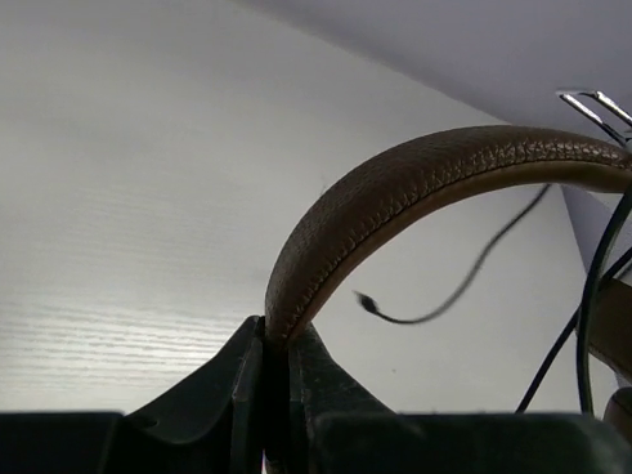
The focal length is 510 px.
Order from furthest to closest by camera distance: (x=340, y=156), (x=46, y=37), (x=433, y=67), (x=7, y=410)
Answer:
(x=433, y=67) → (x=340, y=156) → (x=46, y=37) → (x=7, y=410)

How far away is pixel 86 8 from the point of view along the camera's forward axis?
1.272 ft

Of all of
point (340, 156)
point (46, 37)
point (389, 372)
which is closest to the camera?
point (46, 37)

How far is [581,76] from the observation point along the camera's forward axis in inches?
26.14

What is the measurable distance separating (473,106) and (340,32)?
229mm

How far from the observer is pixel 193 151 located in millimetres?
395

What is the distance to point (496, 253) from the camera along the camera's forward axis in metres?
0.589

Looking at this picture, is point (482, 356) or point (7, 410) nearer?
point (7, 410)

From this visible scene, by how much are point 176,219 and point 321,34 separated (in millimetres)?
297

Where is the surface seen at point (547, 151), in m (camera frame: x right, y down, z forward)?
(0.053, -0.020, 0.119)

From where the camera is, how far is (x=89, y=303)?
0.304m

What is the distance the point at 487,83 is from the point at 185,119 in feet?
1.385

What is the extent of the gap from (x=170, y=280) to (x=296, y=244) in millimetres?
240

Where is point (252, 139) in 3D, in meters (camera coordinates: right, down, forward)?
(-0.054, -0.082, 0.435)

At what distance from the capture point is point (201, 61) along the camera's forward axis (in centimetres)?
43.5

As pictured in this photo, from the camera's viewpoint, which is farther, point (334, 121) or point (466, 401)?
point (334, 121)

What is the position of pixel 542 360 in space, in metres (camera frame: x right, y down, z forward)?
(0.253, 0.138, 0.562)

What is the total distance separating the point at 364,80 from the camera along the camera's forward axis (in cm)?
56.6

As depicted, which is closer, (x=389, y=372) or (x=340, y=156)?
(x=389, y=372)

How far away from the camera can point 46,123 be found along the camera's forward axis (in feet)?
1.092

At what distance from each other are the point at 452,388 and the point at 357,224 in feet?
1.292

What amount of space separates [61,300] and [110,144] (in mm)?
119

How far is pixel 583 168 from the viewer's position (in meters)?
0.122
